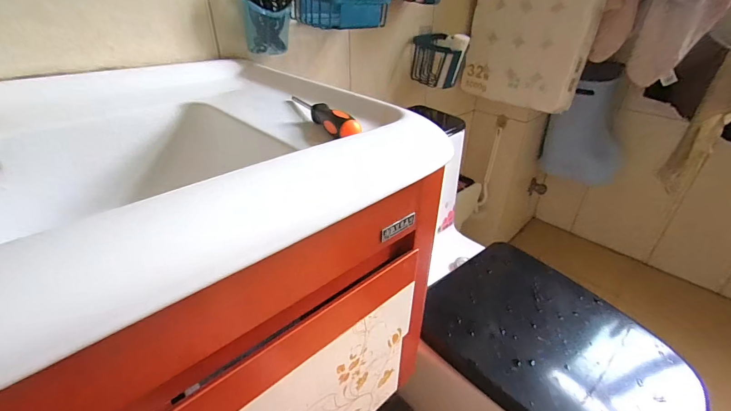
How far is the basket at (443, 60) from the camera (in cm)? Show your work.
Edge pixels: (411, 41), (470, 41)
True span ≈ 15.7 cm
Span in pixels = 470 − 411 = 59 px
Focal length ≈ 350 px
Distance from the camera = focal length × true span ÷ span in pixels = 350 × 15.7 ÷ 59 = 93.1 cm
